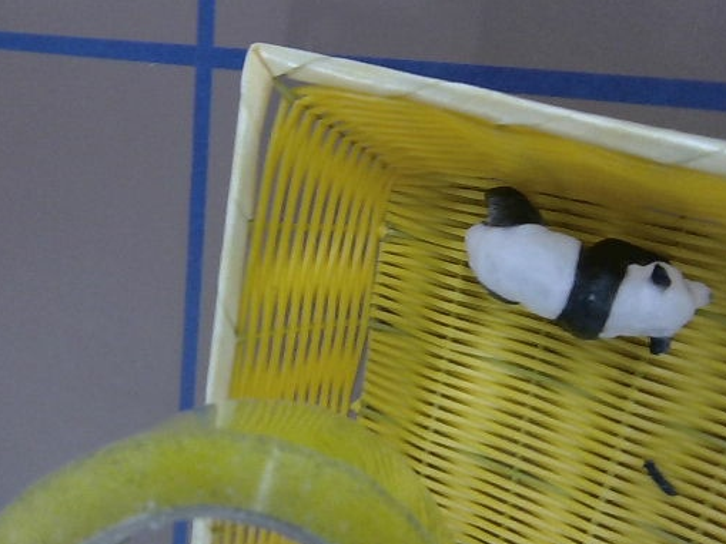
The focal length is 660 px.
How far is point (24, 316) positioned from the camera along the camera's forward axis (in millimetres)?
402

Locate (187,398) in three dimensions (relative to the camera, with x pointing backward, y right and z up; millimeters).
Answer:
(-356, -95, -68)

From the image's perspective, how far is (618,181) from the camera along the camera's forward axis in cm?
21.2

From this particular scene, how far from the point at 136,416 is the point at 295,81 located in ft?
0.759

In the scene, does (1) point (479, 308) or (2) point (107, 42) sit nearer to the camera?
(1) point (479, 308)

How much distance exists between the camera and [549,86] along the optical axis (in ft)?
0.834

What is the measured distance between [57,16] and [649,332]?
0.332m

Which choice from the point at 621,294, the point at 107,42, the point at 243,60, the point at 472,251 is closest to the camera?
the point at 621,294

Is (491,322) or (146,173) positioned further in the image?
(146,173)

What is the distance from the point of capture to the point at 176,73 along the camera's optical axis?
330mm

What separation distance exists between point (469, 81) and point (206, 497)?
0.672ft

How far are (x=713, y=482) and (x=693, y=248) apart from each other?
0.089 m

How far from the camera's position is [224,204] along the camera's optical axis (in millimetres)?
327

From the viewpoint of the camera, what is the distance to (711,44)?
229 mm

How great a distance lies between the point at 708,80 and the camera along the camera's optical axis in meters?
0.231

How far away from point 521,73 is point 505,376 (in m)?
0.123

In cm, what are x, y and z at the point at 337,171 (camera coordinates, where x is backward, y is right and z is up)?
(-26.5, -1.0, 4.0)

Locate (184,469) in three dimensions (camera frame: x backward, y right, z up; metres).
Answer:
(-0.114, -0.031, -0.034)

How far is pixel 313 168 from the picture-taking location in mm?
259

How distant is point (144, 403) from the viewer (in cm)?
37.0

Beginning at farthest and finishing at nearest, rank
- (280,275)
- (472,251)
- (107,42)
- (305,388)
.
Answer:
(107,42) > (305,388) > (280,275) > (472,251)

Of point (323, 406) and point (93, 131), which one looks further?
point (93, 131)

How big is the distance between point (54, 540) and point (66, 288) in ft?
0.973
